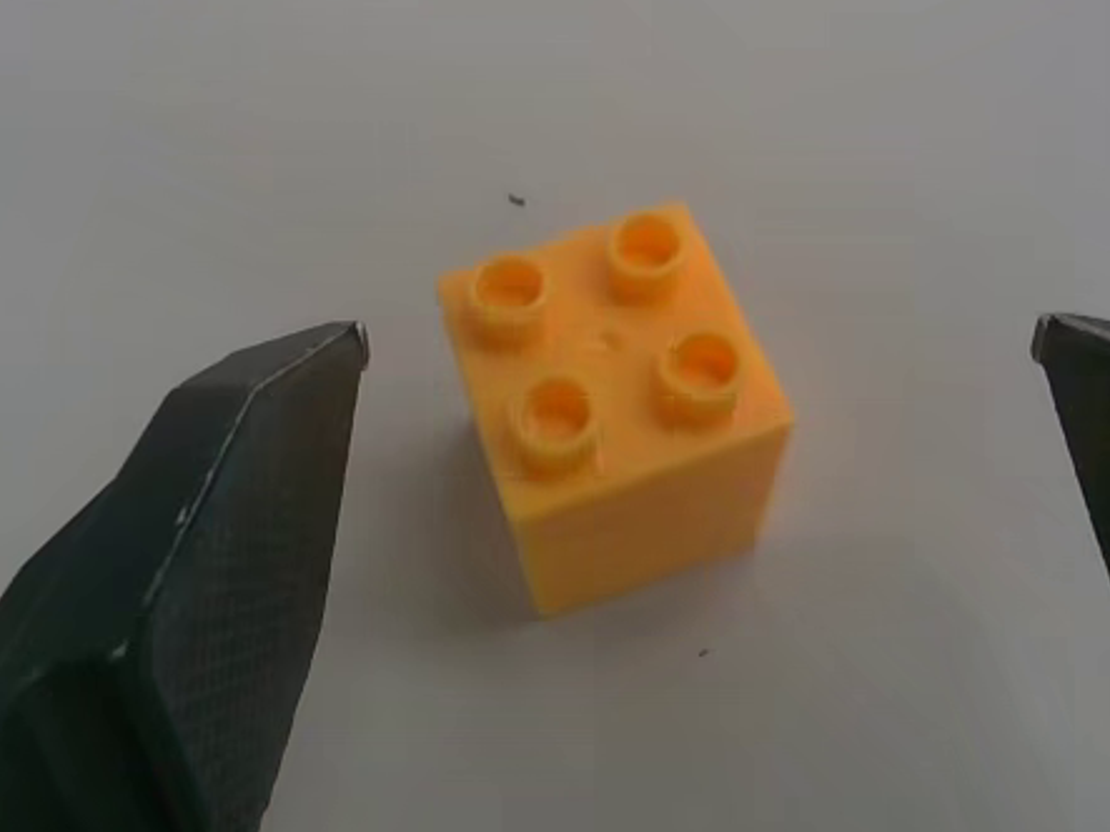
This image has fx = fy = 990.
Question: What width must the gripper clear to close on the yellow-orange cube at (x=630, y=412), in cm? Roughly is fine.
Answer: Approximately 3cm.

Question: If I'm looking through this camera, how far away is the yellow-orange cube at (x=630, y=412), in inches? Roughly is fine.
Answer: Approximately 4in.

